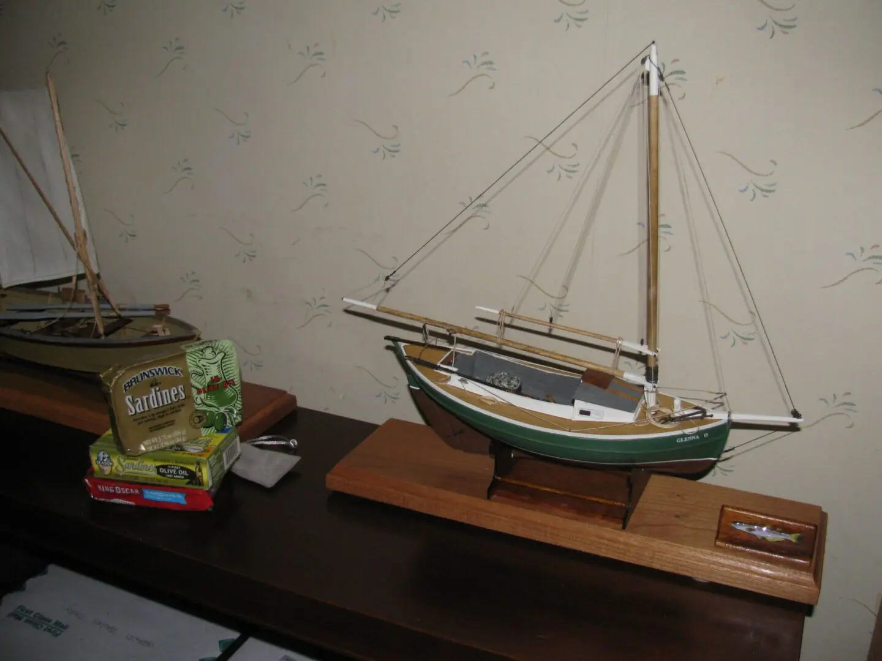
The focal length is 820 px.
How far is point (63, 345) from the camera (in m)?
0.806
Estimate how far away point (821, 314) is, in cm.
67.1
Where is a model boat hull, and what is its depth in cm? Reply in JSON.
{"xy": [562, 432], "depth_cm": 65.4}
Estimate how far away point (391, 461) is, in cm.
73.8
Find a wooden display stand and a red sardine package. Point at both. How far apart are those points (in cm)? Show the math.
Wooden display stand: at (590, 521), depth: about 66.0 cm
Red sardine package: at (150, 494), depth: about 71.2 cm
Difference across the image: about 37.2 cm
Depth difference = 71.2 - 66.0 = 5.2 cm
Straight-line distance = sqrt(difference across the image^2 + depth difference^2) = sqrt(37.2^2 + 5.2^2) = 37.6 cm
